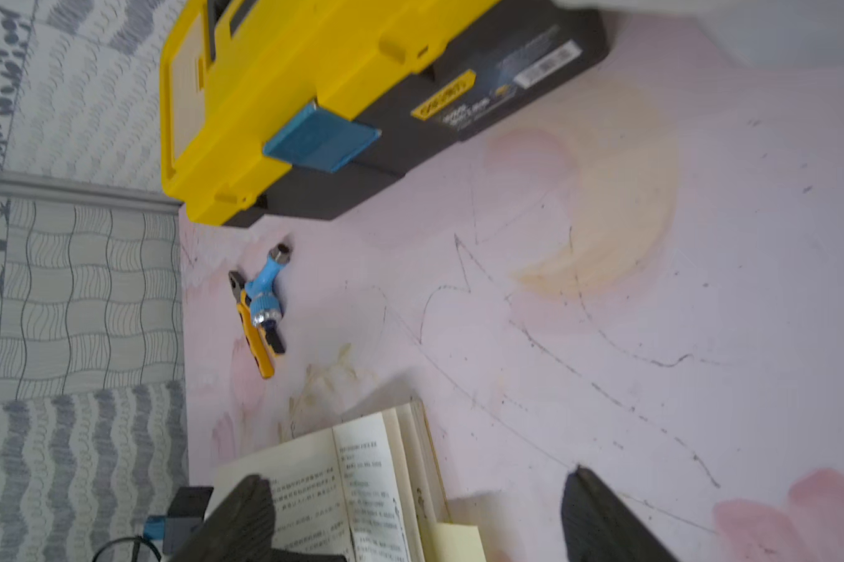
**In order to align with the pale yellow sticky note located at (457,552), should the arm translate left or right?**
Right.

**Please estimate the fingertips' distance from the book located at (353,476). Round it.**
37cm.

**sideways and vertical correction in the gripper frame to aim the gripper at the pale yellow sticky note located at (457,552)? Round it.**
Right by 3cm and down by 25cm.

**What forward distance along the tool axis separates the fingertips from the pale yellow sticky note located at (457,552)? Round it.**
13cm.

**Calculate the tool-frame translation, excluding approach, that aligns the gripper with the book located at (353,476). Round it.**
Left by 6cm and down by 29cm.

